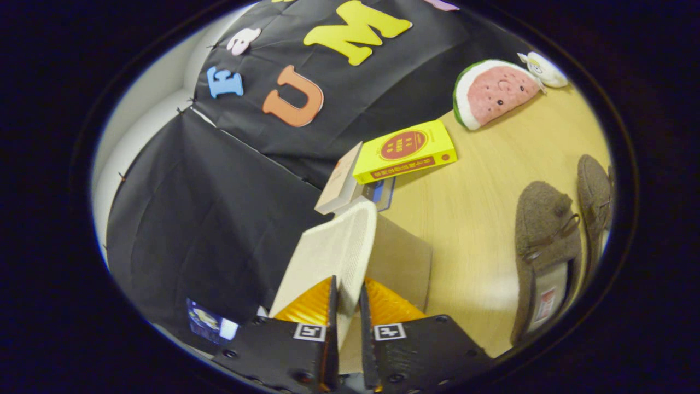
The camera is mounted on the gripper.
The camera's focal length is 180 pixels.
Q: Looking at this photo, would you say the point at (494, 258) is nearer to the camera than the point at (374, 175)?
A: Yes
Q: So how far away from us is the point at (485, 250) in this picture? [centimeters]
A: The camera sees the point at (485, 250) at a depth of 19.3 centimeters.
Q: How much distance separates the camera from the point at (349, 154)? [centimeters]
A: The depth of the point at (349, 154) is 68.7 centimeters.
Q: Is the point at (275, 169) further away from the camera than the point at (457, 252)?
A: Yes
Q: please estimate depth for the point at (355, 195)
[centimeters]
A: The point at (355, 195) sits 49.5 centimeters from the camera.
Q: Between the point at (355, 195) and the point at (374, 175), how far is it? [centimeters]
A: The straight-line distance between the point at (374, 175) and the point at (355, 195) is 8.6 centimeters.
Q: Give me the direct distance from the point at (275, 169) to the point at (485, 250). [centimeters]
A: Going straight from the point at (275, 169) to the point at (485, 250) covers 110.9 centimeters.
